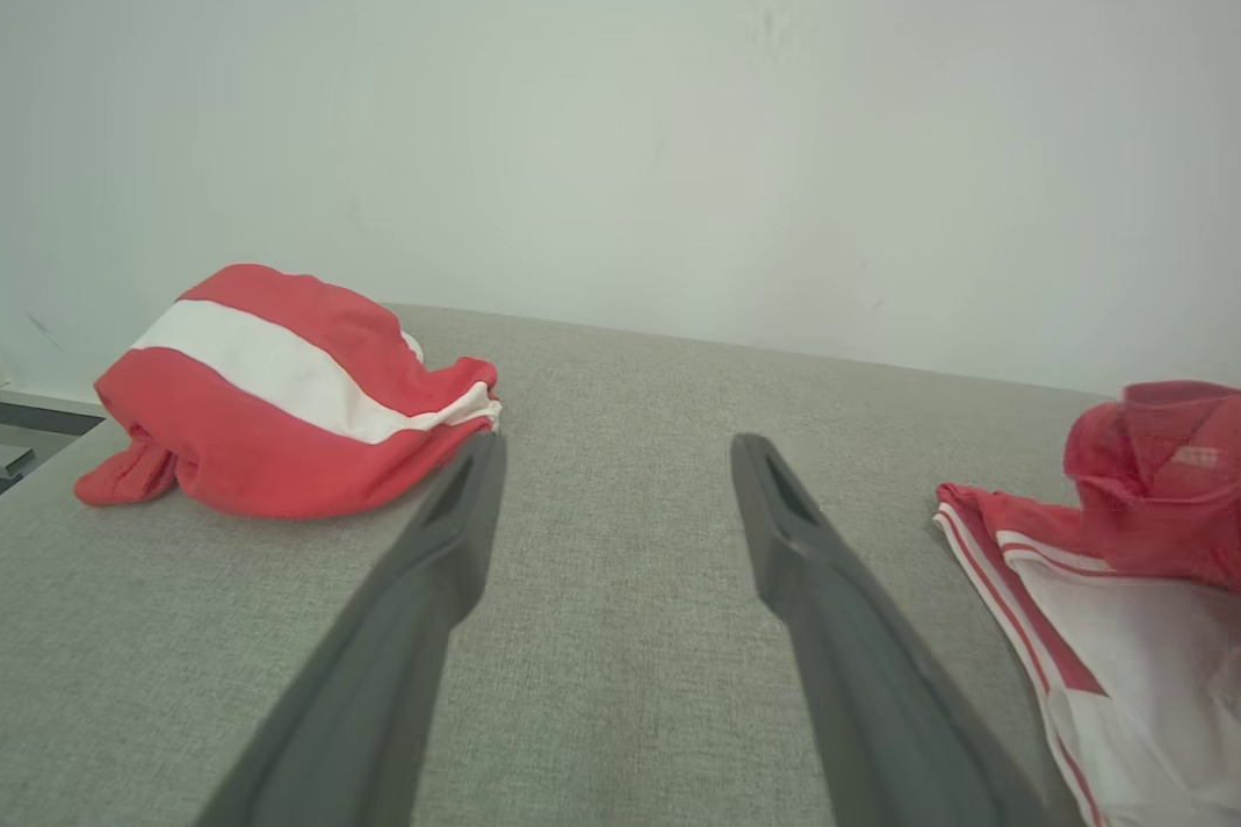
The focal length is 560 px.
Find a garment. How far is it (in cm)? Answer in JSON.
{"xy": [285, 410], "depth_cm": 25.3}
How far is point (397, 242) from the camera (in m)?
0.625
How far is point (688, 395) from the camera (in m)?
0.362
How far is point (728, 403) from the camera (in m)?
0.355
